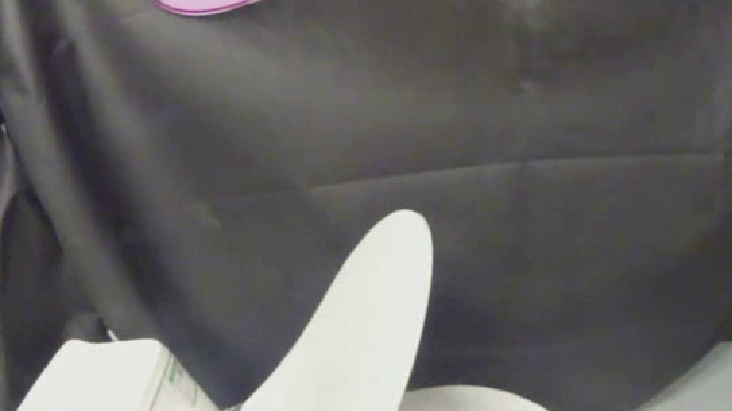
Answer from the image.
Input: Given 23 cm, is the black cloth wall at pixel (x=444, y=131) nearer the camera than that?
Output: No
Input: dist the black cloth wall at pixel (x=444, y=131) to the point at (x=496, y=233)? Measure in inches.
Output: 7
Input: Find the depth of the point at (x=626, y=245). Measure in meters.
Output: 0.60
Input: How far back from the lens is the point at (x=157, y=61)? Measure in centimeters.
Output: 56
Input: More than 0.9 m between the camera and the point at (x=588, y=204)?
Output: No
